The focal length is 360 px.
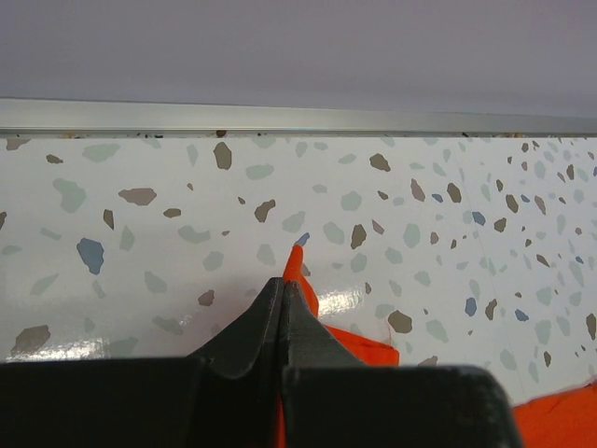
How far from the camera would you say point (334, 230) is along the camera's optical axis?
0.881 feet

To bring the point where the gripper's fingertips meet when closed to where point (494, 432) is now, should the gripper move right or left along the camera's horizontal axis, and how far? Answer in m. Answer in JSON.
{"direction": "right", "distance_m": 0.024}

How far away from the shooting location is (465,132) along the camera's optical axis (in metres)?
0.349

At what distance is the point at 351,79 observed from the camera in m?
0.262

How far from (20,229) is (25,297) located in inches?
1.48

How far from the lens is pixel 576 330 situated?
1.092 feet

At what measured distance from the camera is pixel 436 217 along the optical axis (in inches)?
12.10

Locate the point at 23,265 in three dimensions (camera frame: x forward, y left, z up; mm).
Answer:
(194, 151, -21)

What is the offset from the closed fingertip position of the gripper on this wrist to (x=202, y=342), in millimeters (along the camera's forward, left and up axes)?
(68, 52, -44)

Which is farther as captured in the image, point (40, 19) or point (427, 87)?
point (427, 87)

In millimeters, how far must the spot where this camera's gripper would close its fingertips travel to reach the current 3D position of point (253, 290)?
92

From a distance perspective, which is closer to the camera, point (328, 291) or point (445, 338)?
point (328, 291)

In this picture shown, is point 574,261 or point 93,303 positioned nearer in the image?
point 93,303

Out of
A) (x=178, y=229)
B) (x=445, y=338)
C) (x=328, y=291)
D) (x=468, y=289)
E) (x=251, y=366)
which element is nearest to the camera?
(x=251, y=366)

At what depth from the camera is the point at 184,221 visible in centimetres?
23.1

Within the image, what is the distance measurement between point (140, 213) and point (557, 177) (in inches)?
16.01

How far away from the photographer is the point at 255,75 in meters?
0.239

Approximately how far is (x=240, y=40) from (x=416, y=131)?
18.5 cm

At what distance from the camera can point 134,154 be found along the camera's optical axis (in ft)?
0.755

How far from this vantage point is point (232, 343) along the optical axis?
0.084 m

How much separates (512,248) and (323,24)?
0.258 m

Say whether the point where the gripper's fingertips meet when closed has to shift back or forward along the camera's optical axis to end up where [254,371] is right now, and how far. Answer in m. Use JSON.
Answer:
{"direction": "back", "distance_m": 0.088}

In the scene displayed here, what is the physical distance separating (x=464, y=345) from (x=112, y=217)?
0.268 meters

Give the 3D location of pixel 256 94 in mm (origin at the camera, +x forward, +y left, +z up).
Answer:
(261, 34, 95)

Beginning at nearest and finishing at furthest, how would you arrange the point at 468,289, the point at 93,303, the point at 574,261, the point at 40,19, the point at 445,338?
the point at 40,19, the point at 93,303, the point at 445,338, the point at 468,289, the point at 574,261

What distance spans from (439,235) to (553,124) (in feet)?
0.754

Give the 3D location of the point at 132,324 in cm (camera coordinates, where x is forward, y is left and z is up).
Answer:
(20.5, 9.7, -5.5)
